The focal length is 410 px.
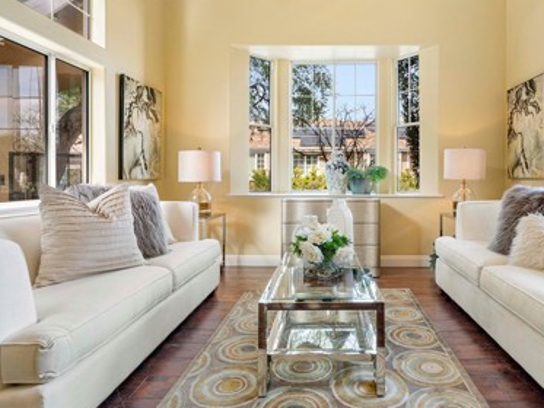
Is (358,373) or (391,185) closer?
(358,373)

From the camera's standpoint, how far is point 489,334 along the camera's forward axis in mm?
2275

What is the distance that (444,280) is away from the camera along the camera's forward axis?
3104 millimetres

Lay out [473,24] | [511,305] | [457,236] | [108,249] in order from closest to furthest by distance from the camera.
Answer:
[511,305], [108,249], [457,236], [473,24]

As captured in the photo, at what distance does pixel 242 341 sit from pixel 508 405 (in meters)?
1.45

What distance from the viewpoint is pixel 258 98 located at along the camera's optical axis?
484 centimetres

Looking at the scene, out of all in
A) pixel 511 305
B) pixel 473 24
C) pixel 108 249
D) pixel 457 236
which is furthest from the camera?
pixel 473 24

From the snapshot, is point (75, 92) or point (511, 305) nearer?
point (511, 305)

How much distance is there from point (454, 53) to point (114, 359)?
4140mm

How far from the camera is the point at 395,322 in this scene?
8.91 ft

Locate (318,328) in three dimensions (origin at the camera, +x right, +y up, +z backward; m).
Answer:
(0.27, -0.68, -2.28)

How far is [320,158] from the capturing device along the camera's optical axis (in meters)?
4.86

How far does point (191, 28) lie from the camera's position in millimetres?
4552

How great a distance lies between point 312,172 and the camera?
4.88 m

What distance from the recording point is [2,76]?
9.14 feet

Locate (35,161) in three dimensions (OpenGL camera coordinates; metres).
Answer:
(-1.61, 0.31, -3.11)

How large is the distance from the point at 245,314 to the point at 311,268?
0.96 meters

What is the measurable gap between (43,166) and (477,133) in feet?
13.1

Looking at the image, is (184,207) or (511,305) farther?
(184,207)

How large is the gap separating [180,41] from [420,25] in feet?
8.64

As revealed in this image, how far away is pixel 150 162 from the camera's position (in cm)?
434

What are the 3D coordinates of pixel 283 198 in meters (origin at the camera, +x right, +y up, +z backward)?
(0.15, 0.06, -4.34)

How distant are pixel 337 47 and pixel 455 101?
1.42 metres
